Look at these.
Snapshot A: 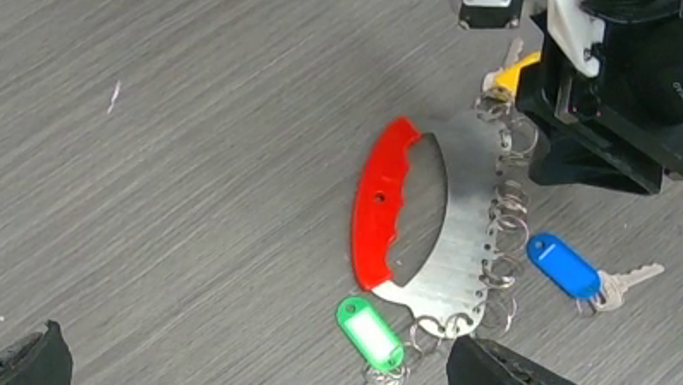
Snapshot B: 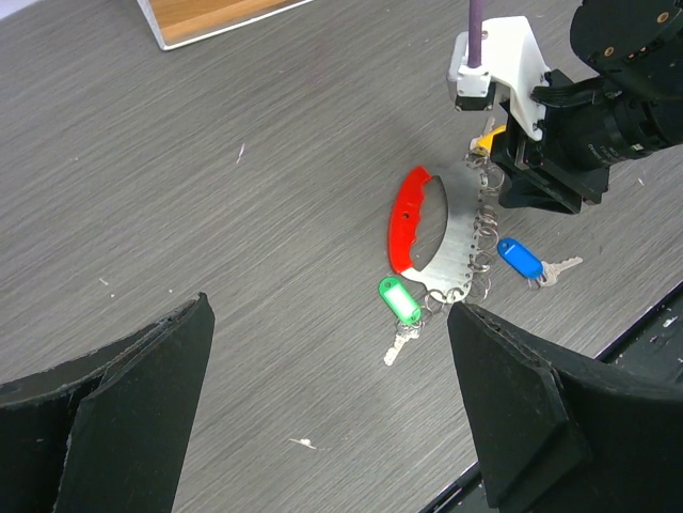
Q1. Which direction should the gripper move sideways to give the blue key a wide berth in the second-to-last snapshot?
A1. left

